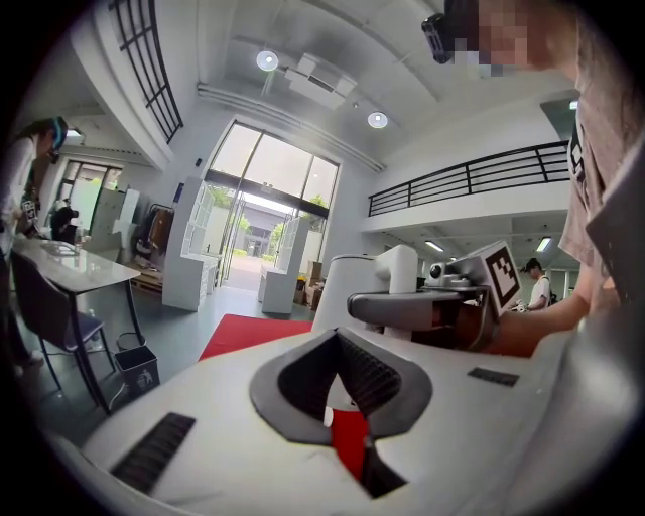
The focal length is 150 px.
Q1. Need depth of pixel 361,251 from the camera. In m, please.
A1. It's roughly 4.42m from the lens.

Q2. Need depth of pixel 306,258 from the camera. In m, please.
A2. It's roughly 3.90m from the lens.

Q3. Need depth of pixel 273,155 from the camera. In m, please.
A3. It's roughly 3.41m from the lens.

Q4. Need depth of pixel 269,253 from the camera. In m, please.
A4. It's roughly 3.66m from the lens.

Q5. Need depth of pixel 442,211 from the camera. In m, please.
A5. It's roughly 2.36m from the lens.

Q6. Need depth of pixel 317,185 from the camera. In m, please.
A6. It's roughly 3.98m from the lens.

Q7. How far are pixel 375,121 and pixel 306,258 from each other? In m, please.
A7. 3.83m or so.

